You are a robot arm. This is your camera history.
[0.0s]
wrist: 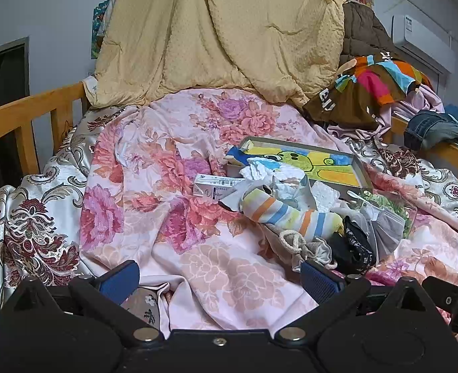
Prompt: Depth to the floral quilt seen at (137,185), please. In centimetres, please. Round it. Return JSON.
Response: {"value_cm": 39}

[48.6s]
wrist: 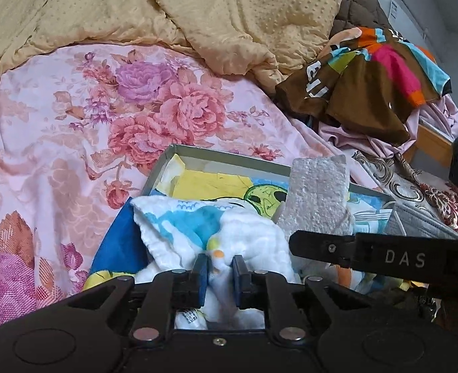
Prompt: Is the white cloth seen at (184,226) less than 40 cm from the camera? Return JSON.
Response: {"value": true}

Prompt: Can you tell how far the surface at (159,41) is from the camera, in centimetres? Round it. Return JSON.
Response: {"value_cm": 50}

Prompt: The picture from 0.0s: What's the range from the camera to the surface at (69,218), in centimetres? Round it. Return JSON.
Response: {"value_cm": 30}

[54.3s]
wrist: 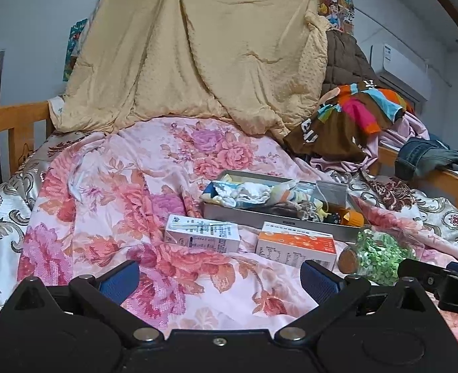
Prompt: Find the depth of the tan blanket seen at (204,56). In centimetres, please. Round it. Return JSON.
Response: {"value_cm": 107}

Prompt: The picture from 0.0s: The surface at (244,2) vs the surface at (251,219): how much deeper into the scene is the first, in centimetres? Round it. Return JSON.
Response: {"value_cm": 72}

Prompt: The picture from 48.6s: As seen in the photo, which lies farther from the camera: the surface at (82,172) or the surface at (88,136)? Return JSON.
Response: {"value": "surface at (88,136)"}

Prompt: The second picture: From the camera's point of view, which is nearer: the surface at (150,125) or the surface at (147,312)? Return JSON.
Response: {"value": "surface at (147,312)"}

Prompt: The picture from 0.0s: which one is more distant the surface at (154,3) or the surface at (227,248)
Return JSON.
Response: {"value": "surface at (154,3)"}

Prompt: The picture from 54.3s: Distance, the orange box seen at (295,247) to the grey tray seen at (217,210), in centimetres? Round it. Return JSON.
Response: {"value_cm": 18}

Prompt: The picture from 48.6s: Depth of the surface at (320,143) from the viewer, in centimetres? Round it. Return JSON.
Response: {"value_cm": 48}

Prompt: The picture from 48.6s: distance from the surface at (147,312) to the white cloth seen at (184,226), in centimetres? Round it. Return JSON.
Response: {"value_cm": 10}

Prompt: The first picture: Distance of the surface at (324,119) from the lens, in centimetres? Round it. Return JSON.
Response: {"value_cm": 93}

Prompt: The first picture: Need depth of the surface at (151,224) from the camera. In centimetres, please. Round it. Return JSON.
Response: {"value_cm": 31}

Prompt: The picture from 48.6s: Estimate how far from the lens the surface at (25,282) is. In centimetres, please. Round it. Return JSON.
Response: {"value_cm": 11}

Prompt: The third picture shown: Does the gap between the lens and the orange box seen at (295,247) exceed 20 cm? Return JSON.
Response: {"value": true}

